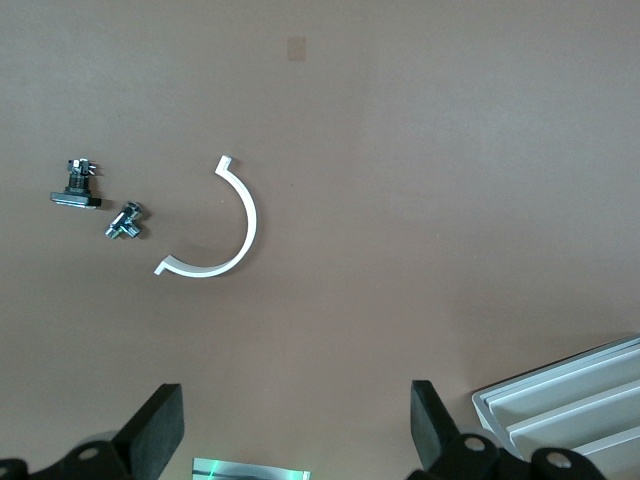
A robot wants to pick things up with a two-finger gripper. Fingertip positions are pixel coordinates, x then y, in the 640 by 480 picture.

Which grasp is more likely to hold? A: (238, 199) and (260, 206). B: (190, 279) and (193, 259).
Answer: B

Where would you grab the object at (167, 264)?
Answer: [[236, 243], [254, 253]]

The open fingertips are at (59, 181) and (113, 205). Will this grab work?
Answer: Yes

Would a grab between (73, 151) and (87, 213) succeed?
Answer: Yes

